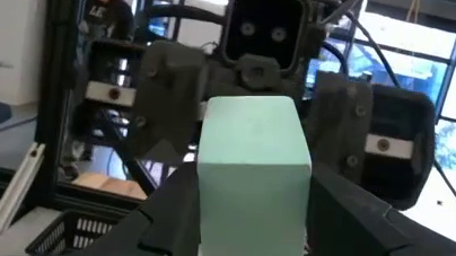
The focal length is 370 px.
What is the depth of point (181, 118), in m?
0.17
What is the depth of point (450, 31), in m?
4.04
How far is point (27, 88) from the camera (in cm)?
354.5
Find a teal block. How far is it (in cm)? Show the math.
Position in the image: (253, 156)
Opposite edges: (199, 187), (308, 184)
Span in the image = √((308 - 199)² + (187 - 184)²) = 109 px
Physical span ≈ 2.7 cm
Distance from the camera = focal length · physical span / span in the image = 370 · 2.7 / 109 = 9.2 cm
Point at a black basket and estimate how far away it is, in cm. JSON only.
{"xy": [77, 228], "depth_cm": 49.7}
